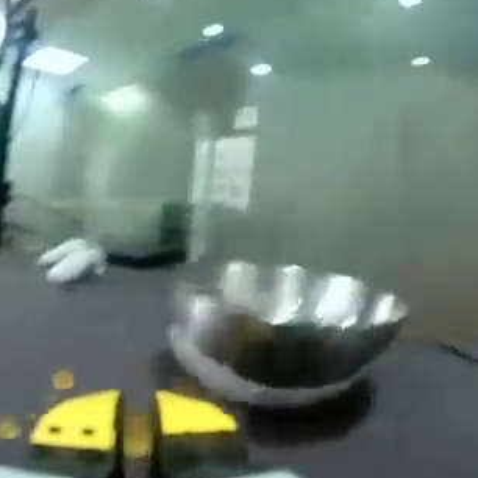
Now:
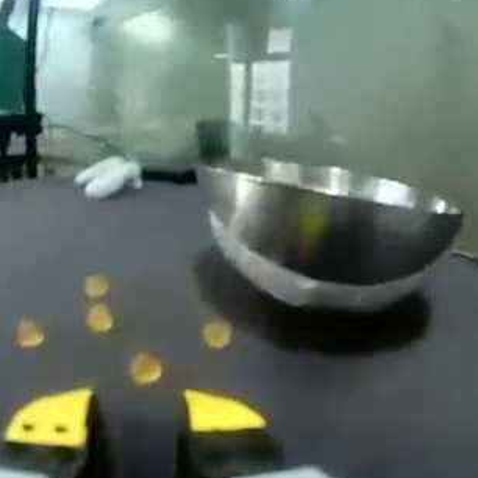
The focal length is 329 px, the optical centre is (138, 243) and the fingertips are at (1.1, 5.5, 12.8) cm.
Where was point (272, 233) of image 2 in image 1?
[224, 344]
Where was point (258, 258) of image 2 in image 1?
[212, 363]
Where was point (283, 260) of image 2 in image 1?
[234, 366]
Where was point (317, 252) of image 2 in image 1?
[264, 361]
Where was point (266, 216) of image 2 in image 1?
[219, 329]
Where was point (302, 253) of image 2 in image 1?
[250, 362]
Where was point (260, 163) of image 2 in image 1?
[218, 267]
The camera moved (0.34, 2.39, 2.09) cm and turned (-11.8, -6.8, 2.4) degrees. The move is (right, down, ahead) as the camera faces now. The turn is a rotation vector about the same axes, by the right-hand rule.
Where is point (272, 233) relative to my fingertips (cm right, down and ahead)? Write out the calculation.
In image 1: (224, 344)
Lens distortion: too large to triangulate
Depth ≈ 15.3 cm
Right of the camera ≈ 6.6 cm
Down from the camera ≈ -0.5 cm
From the fingertips = (right, down, depth) - fingertips = (6.6, -0.5, 15.3) - (1.1, 5.5, 12.8) = (5.5, -6.0, 2.5) cm
Between the fingers? no
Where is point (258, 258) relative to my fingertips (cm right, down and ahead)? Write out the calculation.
In image 1: (212, 363)
Lens distortion: too large to triangulate
Depth ≈ 17.0 cm
Right of the camera ≈ 6.5 cm
Down from the camera ≈ 0.8 cm
From the fingertips = (right, down, depth) - fingertips = (6.5, 0.8, 17.0) - (1.1, 5.5, 12.8) = (5.4, -4.7, 4.2) cm
Between the fingers? no
